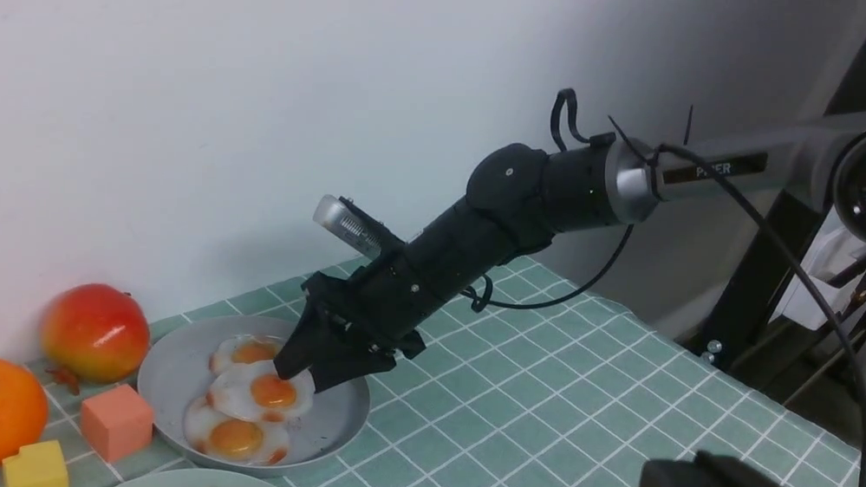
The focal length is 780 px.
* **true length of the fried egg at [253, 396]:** 8.4 centimeters
